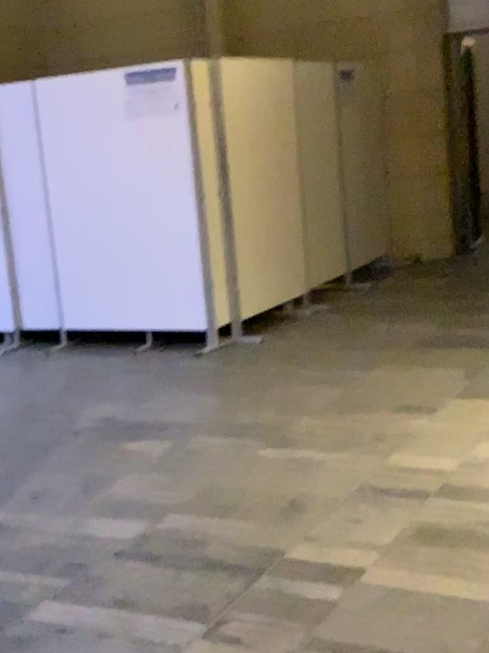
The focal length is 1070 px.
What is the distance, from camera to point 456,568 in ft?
11.5

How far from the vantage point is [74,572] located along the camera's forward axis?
3.68m

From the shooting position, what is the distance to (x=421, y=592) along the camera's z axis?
3349 millimetres

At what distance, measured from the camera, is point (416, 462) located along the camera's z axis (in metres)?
4.57

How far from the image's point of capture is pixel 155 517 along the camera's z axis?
4.17 m

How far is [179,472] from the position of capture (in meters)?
4.68
